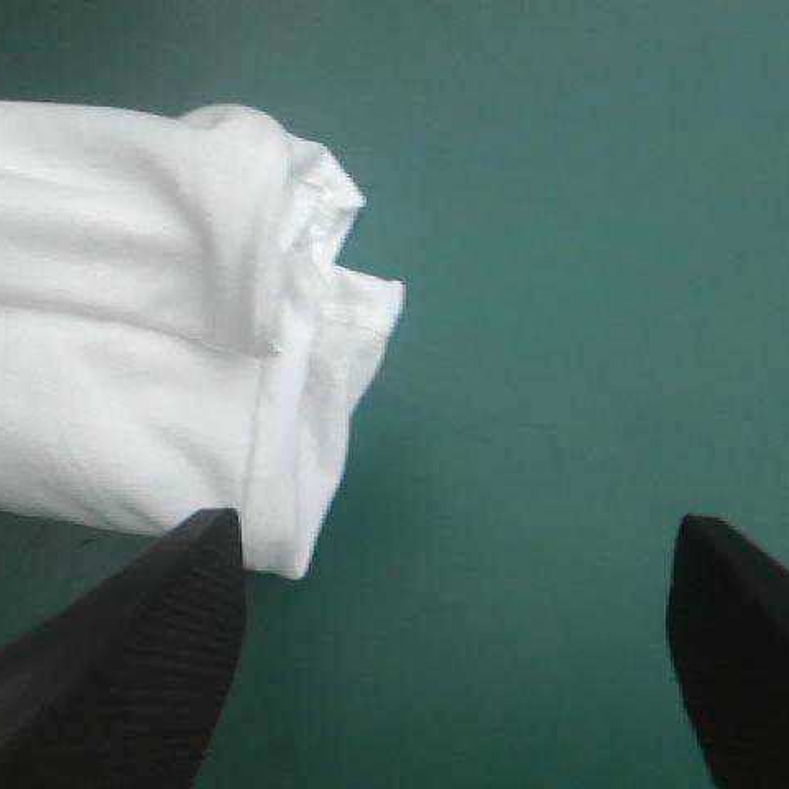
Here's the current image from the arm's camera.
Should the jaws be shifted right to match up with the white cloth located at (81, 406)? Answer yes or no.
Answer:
no
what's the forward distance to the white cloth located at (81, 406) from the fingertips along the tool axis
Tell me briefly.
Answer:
About 10.5cm along the axis.
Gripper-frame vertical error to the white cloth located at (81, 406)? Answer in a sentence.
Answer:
Move the gripper 2.1cm down.
